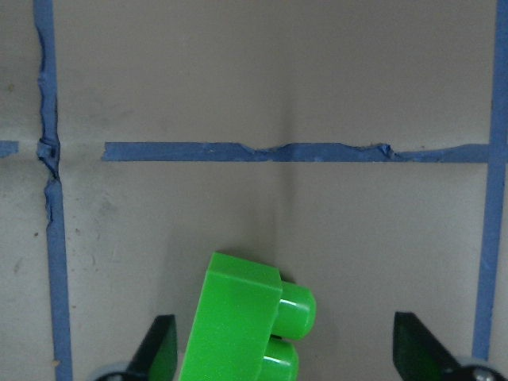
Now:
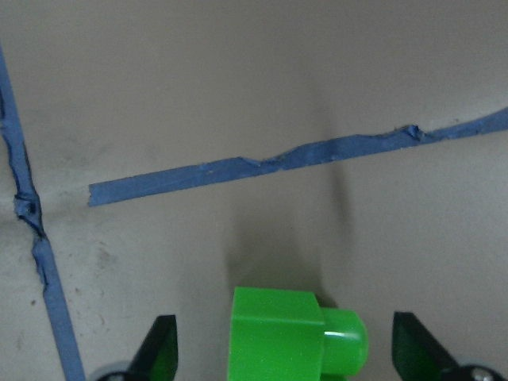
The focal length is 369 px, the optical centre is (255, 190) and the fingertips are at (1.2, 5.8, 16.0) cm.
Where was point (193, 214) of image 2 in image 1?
[189, 184]
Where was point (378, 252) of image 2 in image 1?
[338, 244]
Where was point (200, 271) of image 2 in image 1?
[186, 233]
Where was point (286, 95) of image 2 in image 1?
[287, 99]
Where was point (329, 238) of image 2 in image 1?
[298, 225]
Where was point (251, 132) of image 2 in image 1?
[251, 124]
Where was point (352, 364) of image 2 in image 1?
[298, 330]
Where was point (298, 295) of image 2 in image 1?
[265, 268]
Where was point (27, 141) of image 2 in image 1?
[59, 95]
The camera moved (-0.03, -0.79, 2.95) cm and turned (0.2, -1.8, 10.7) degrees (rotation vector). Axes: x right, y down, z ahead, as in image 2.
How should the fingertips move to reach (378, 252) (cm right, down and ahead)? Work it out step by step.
Match in image 1: (338, 244)
Lens distortion: small
Without the rotation = (338, 244) rotated by (-0.2, 1.8, -10.7) degrees = (359, 228)
Disparity in y = 228 - 252 = -24 px
Pixels from centre = 228 - 190 = 38 px
Depth = (focal length · move down - pixels from centre · move ahead) / disparity = (369 · (-0.79) - 38 · 2.95) / (-24) = (-291.51 - 112.1) / (-24) = -403.61 / (-24) = 16.8 cm
Right of the camera = (x - centre x) · depth / focal length = (378 - 255) · 16.8 / 369 = 5.6 cm
Down from the camera = (y - centre y) · depth / focal length = (252 - 190) · 16.8 / 369 = 2.8 cm
From the fingertips = (right, down, depth) - fingertips = (5.6, 2.8, 16.8) - (1.2, 5.8, 16.0) = (4.4, -3.0, 0.8) cm
Would the fingertips close on that exact spot? no
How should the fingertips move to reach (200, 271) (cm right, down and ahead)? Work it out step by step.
Match in image 1: (186, 233)
Lens distortion: small
Without the rotation = (186, 233) rotated by (-0.2, 1.8, -10.7) degrees = (207, 245)
Disparity in y = 245 - 271 = -26 px
Pixels from centre = 245 - 190 = 55 px
Depth = (focal length · move down - pixels from centre · move ahead) / disparity = (369 · (-0.79) - 55 · 2.95) / (-26) = (-291.51 - 162.25) / (-26) = -453.76 / (-26) = 17.5 cm
Right of the camera = (x - centre x) · depth / focal length = (200 - 255) · 17.5 / 369 = -2.6 cm
Down from the camera = (y - centre y) · depth / focal length = (271 - 190) · 17.5 / 369 = 3.8 cm
From the fingertips = (right, down, depth) - fingertips = (-2.6, 3.8, 17.5) - (1.2, 5.8, 16.0) = (-3.8, -2.0, 1.5) cm
Would the fingertips close on that exact spot? no
